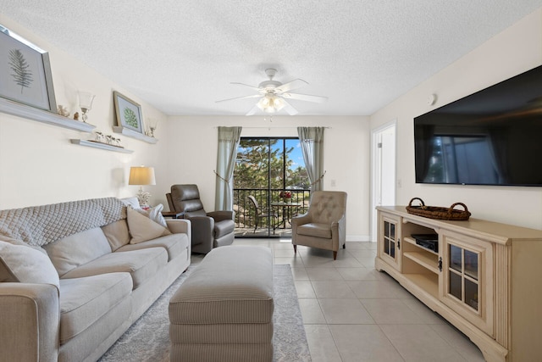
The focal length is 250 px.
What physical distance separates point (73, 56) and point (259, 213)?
4.02 m

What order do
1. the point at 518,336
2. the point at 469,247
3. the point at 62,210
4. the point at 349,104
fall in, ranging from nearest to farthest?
the point at 518,336, the point at 469,247, the point at 62,210, the point at 349,104

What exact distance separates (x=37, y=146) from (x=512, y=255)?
366 centimetres

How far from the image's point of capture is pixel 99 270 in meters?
1.93

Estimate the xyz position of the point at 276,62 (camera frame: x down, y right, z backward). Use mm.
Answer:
(-1267, 59, -2717)

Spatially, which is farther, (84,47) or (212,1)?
(84,47)

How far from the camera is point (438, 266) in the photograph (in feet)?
7.25

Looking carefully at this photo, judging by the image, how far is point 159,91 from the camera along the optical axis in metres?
3.70

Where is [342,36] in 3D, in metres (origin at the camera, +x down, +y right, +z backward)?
(-1.26, 0.63, -2.22)

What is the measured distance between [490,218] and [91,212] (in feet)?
12.0

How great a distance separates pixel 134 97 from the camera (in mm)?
3873

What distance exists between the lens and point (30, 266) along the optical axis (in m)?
1.45

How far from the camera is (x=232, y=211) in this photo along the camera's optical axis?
14.9 ft

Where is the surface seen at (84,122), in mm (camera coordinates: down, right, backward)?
(-611, -1951, -2656)

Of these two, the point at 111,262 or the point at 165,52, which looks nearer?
the point at 111,262

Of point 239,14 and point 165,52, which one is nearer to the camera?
point 239,14

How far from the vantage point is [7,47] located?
1.97 meters

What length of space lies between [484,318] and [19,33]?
4108 millimetres

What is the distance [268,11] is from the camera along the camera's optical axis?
190 cm

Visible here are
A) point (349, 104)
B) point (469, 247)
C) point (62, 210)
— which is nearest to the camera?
point (469, 247)

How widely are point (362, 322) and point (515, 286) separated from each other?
1.05m

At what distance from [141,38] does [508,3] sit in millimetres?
2885

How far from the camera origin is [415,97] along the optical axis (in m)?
3.43
